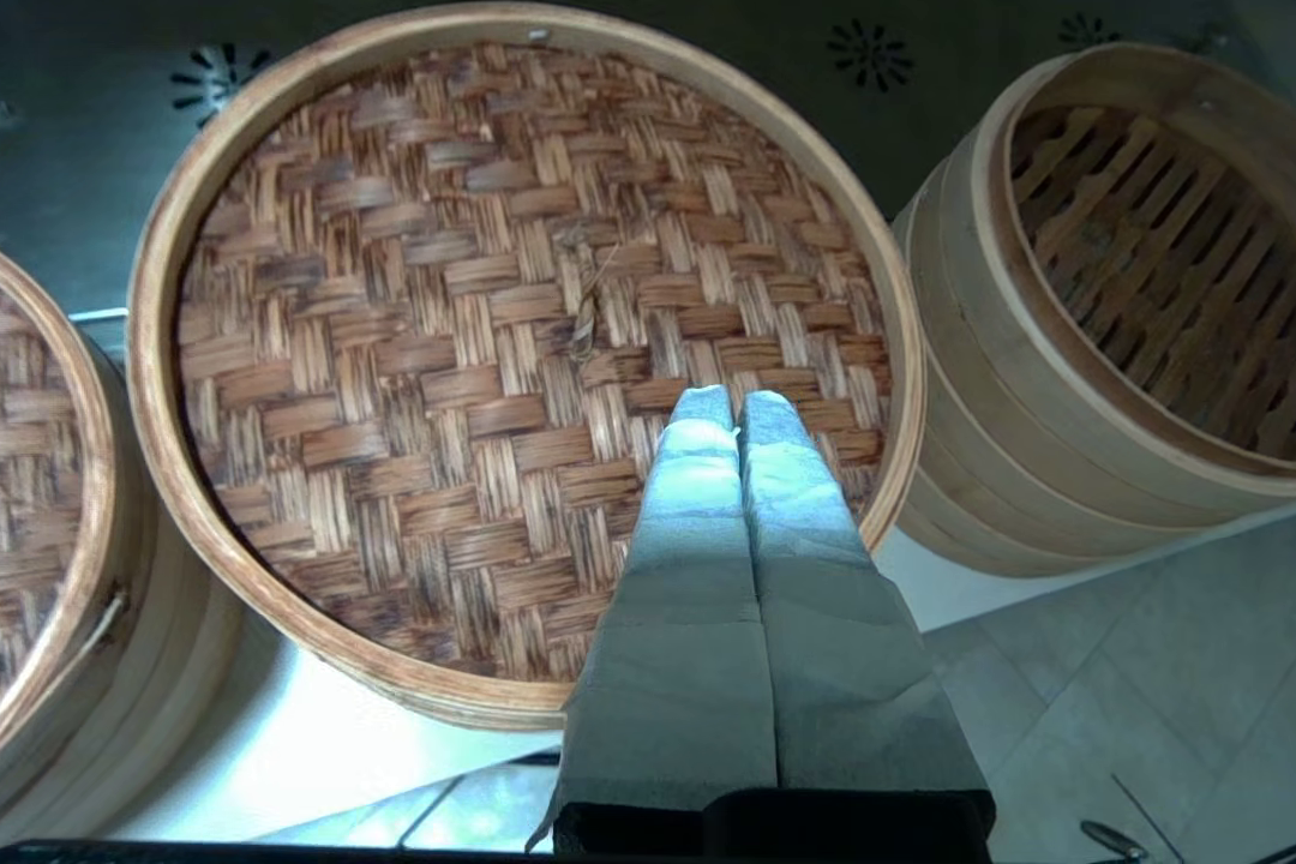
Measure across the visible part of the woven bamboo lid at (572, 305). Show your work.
Real span ≈ 26.4 cm
Endpoints: (183, 525), (836, 157)
Span in the image = √((836 - 183)² + (525 - 157)²) = 750 px
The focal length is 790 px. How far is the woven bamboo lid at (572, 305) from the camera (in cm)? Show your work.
Distance from the camera = focal length · real span / span in the image = 790 · 26.4 / 750 = 27.8 cm
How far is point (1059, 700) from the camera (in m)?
1.449
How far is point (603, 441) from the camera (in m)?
0.253
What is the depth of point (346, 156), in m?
0.273
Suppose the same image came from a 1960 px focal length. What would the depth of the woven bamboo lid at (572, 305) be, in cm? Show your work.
Distance from the camera = focal length · real span / span in the image = 1960 · 26.4 / 750 = 69.0 cm
